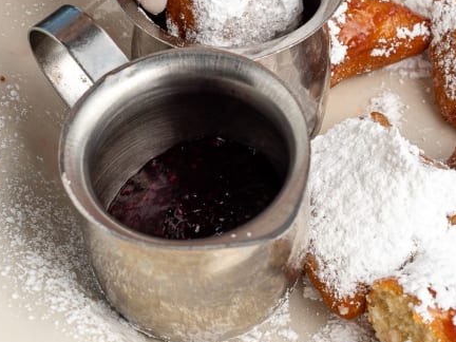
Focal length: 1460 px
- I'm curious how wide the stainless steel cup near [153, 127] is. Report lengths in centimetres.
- 5.6 cm.
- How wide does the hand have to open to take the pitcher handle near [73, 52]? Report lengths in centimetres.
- 1.8 cm.
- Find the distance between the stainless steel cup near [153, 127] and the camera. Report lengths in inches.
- 13.8 in.
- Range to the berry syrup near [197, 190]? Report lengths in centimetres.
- 34.2 cm.
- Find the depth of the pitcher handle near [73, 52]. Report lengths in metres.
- 0.348 m.
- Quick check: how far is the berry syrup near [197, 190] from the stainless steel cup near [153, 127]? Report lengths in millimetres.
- 20 mm.
